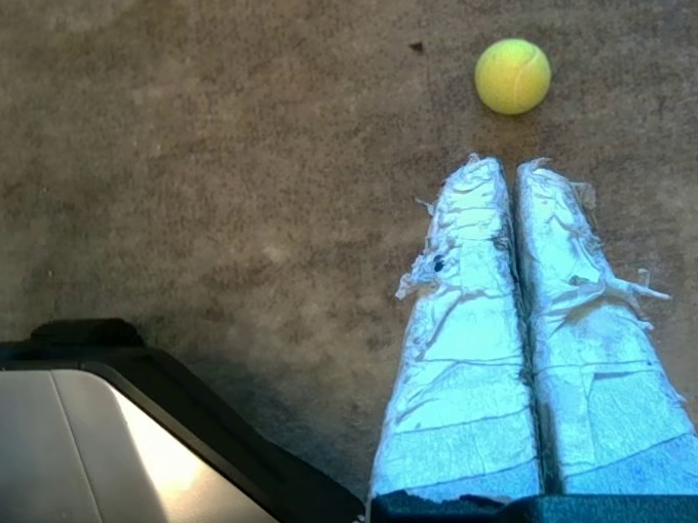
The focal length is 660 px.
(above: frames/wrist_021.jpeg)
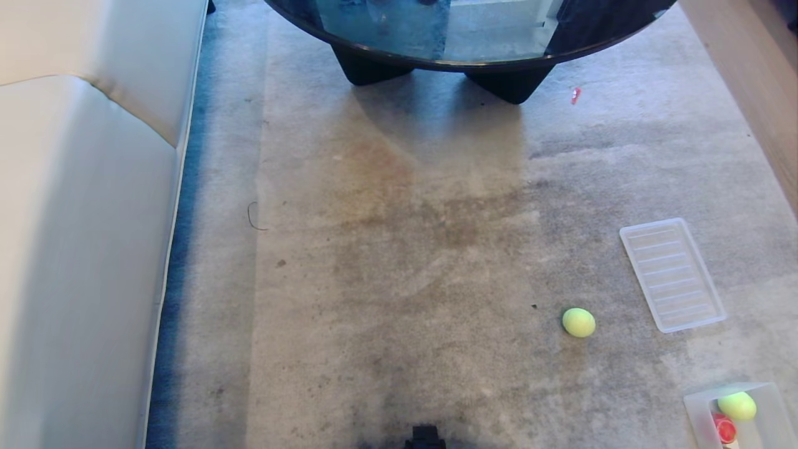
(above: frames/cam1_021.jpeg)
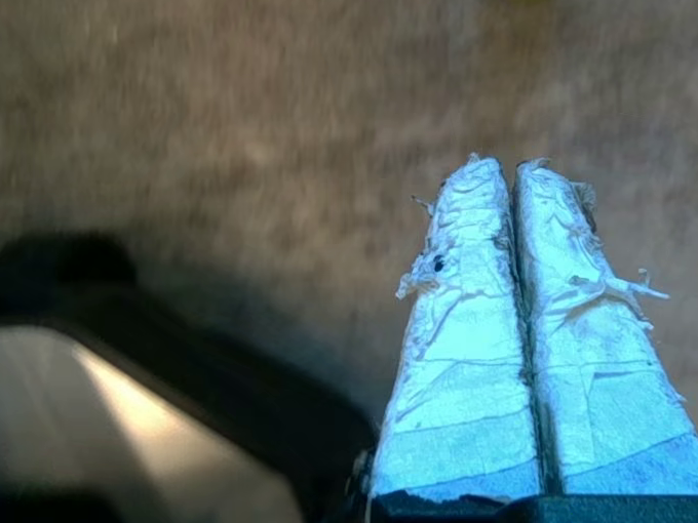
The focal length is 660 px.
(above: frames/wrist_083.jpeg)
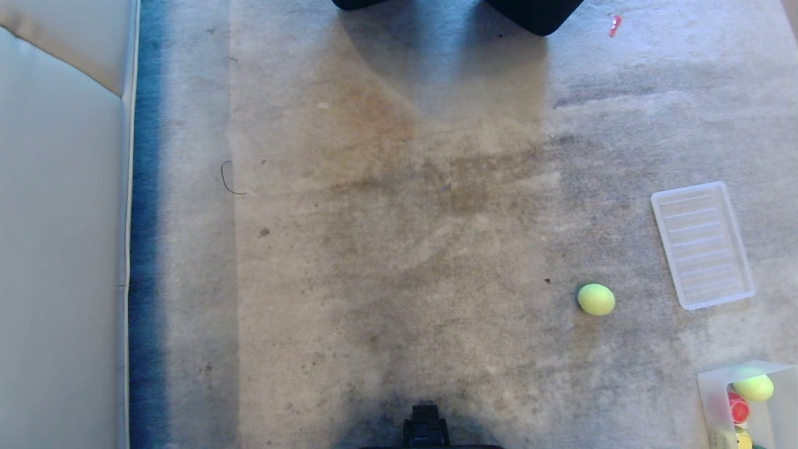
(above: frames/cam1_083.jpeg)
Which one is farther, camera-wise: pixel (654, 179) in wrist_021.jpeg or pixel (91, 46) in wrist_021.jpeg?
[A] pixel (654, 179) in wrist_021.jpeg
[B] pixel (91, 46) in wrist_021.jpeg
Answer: B
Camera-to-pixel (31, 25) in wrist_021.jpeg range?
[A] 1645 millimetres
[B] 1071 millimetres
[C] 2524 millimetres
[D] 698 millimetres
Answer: D
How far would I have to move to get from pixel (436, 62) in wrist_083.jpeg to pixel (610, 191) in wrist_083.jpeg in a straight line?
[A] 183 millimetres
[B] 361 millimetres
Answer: A
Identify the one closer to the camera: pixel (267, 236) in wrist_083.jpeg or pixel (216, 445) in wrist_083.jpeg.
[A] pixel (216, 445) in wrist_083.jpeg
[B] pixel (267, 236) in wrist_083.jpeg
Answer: A
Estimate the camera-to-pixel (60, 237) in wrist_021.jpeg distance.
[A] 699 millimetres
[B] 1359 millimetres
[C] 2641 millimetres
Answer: A
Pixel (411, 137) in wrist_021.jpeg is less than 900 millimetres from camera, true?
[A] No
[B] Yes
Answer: B
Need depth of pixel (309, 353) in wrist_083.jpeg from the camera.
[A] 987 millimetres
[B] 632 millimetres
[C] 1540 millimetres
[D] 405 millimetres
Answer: B
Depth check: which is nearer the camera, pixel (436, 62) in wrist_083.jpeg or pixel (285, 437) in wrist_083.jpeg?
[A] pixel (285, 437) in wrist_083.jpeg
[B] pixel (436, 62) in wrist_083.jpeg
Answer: A
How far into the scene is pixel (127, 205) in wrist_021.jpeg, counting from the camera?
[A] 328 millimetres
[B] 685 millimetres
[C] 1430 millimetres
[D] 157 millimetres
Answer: B
